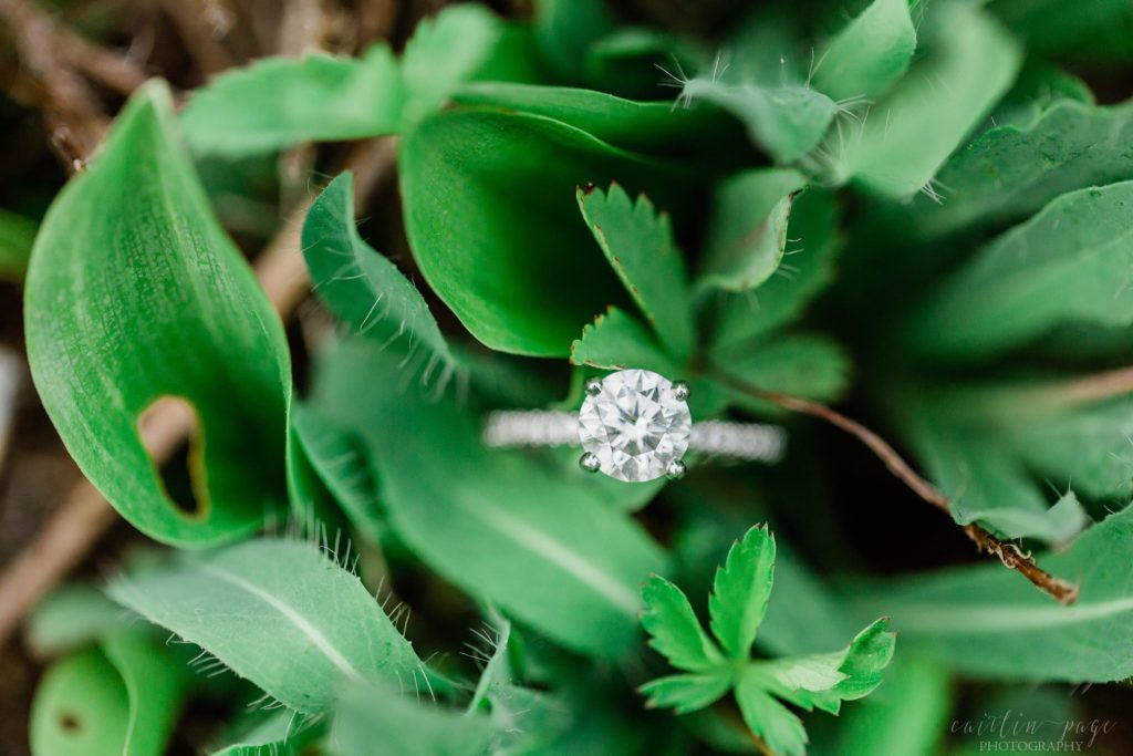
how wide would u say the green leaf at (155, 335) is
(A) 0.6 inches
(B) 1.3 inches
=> (A)
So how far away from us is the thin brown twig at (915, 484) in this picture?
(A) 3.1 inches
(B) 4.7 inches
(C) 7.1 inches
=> (A)
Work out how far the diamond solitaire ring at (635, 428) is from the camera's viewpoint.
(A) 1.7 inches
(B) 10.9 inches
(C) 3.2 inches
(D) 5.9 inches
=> (C)
